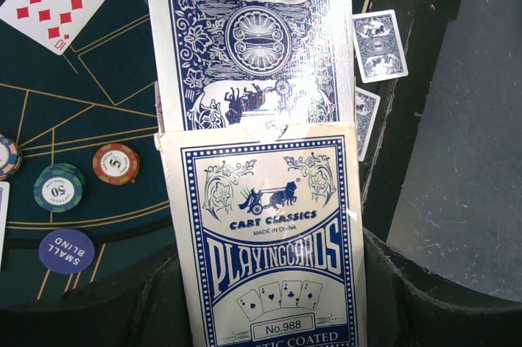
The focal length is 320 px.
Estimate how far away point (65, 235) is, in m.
0.303
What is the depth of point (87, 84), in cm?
31.6
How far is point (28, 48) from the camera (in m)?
0.303
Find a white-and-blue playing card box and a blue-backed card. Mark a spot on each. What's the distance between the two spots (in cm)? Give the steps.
White-and-blue playing card box: at (266, 242), depth: about 10.5 cm
Blue-backed card: at (252, 59), depth: about 10.0 cm
Gap in the image plane: about 5.9 cm
Depth gap = 10.5 - 10.0 = 0.5 cm
Total distance = sqrt(gap in the image plane^2 + depth gap^2) = sqrt(5.9^2 + 0.5^2) = 5.9 cm
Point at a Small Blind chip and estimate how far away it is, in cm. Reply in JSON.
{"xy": [66, 251], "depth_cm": 30.6}
